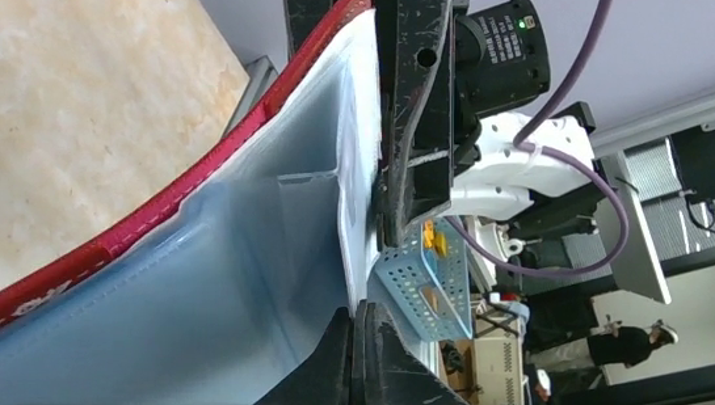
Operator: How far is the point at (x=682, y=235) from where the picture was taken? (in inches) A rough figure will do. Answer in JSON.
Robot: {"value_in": 180}
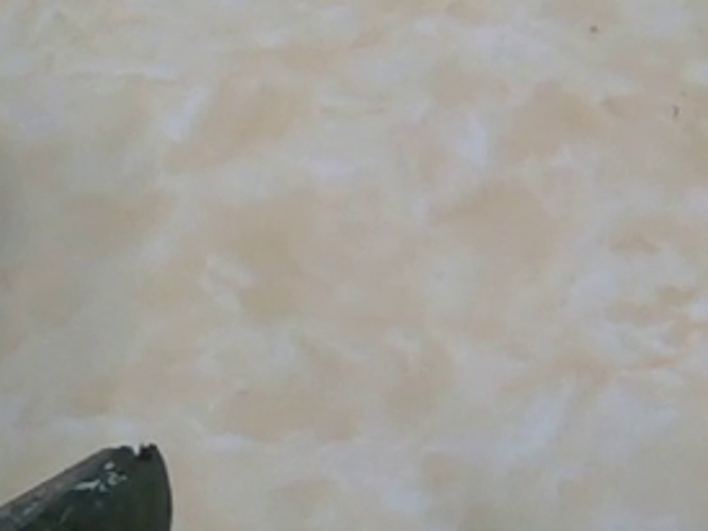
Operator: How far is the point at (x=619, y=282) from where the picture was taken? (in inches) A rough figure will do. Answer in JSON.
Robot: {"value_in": 11}
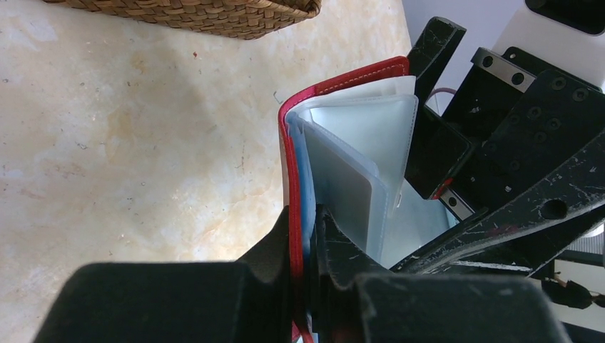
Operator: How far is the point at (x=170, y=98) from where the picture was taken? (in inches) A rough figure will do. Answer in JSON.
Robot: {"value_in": 10}
